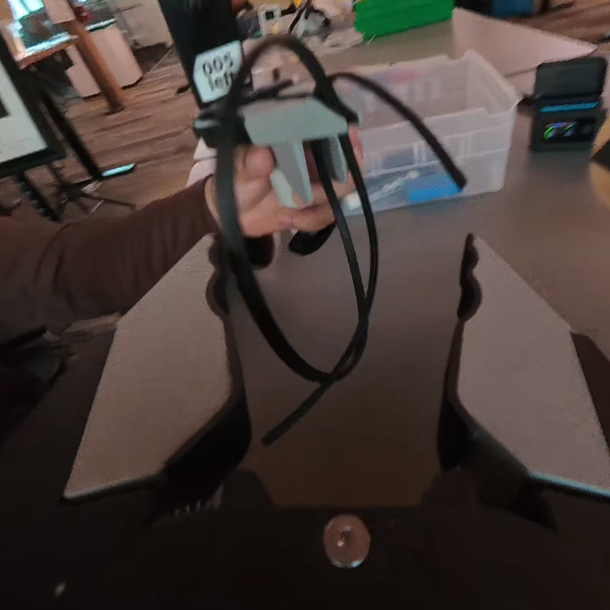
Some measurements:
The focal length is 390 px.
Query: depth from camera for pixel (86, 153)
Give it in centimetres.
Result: Approximately 284.2 centimetres.
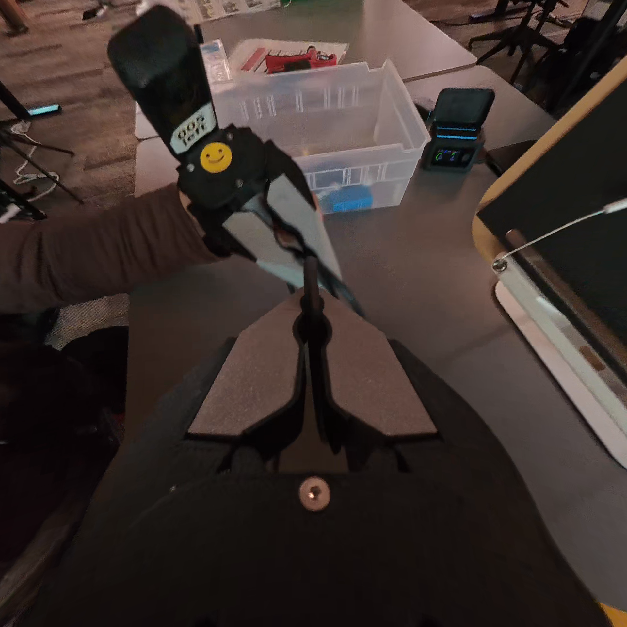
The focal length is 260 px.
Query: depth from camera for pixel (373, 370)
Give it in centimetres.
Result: Approximately 8.2 centimetres.
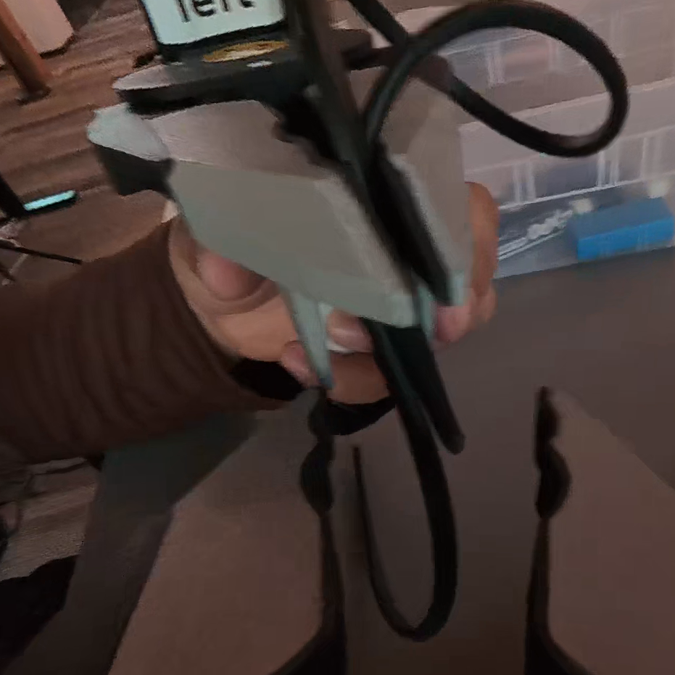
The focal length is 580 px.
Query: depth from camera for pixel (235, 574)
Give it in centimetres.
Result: Approximately 8.0 centimetres.
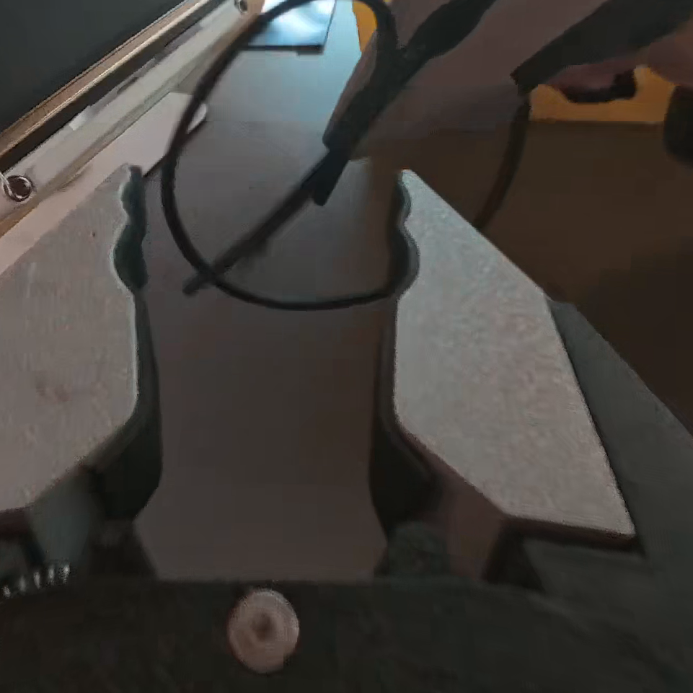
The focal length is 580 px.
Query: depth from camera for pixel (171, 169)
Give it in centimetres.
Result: Approximately 29.7 centimetres.
